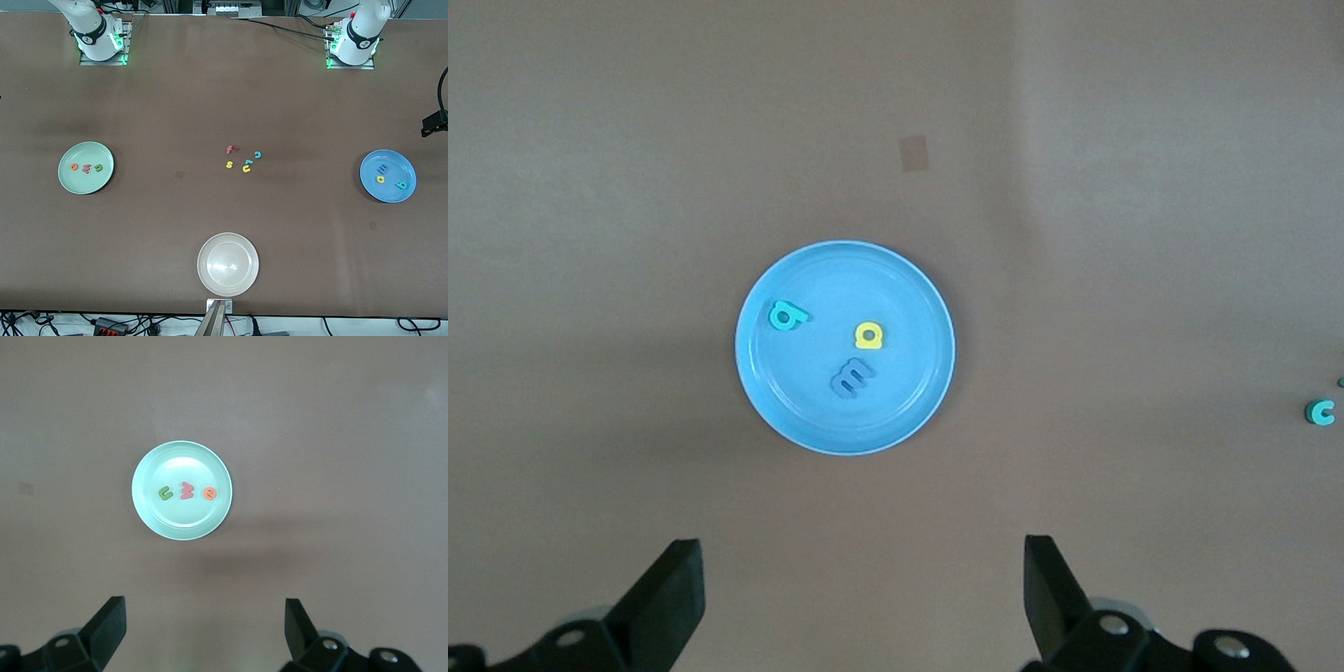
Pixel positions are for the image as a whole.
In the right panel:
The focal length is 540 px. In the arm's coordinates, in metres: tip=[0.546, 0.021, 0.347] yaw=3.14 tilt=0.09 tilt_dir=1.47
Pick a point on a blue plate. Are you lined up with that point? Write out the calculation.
Blue plate: at (868, 280)
Where the gripper would land: (892, 341)
Offset right in the picture ≈ -0.021 m
Offset up in the picture ≈ 0.057 m
Picture right, in the arm's axes = (cos(yaw), sin(yaw)) = (cos(3.14), sin(3.14)) = (-1.000, 0.002)
Picture up, in the arm's axes = (-sin(yaw), cos(yaw)) = (-0.002, -1.000)
Move = offset right × picture right + offset up × picture up = -0.021 × (-1.000, 0.002) + 0.057 × (-0.002, -1.000) = (0.021, -0.057) m
Goal = tip + move = (0.546, 0.021) + (0.021, -0.057) = (0.567, -0.036) m
Length of the move = √(0.021² + (-0.057)²) = 0.061 m
Lined up (within 0.02 m)? 0.061 ≥ 0.02, so no
